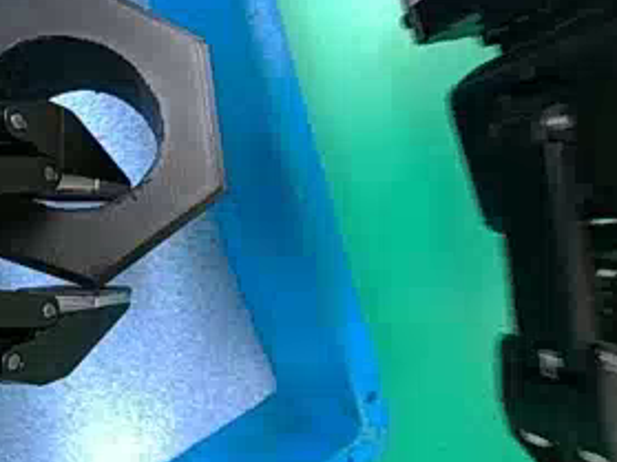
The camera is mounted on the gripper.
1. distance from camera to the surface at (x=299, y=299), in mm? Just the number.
262
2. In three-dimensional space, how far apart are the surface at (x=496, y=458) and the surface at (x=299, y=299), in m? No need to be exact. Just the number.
0.37
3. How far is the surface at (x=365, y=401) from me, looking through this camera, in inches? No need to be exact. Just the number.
10
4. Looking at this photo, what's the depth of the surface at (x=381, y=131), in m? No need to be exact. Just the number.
0.42
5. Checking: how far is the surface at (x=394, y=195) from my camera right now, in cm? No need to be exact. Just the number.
42
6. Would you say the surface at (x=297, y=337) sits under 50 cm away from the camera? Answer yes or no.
yes
